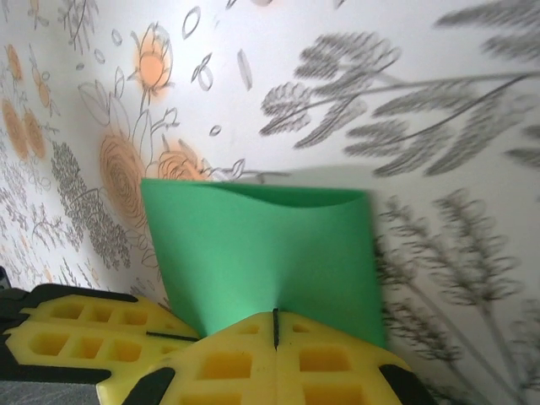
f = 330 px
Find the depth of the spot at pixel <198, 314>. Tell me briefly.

Around 0.123 m.

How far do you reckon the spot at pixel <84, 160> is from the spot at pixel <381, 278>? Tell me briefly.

The distance is about 0.146 m.

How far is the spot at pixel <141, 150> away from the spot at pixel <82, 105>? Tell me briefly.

Best guess: 0.047 m.

